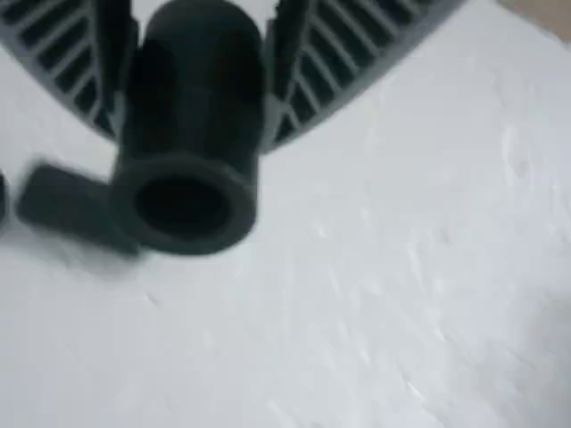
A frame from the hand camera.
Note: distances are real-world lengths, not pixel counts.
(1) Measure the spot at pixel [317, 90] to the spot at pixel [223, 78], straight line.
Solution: It comes to 1.8 cm.
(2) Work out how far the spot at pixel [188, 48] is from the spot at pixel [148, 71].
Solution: The distance is about 0.9 cm.
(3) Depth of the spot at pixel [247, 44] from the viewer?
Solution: 8.8 cm, roughly.
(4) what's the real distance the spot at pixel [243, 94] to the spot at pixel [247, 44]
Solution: I get 1.5 cm.
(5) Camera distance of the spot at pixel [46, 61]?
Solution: The camera is 7.1 cm from the spot at pixel [46, 61].
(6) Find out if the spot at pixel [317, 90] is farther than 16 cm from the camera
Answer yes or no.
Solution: no
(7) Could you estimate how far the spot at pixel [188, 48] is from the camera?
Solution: The depth is 8.1 cm.
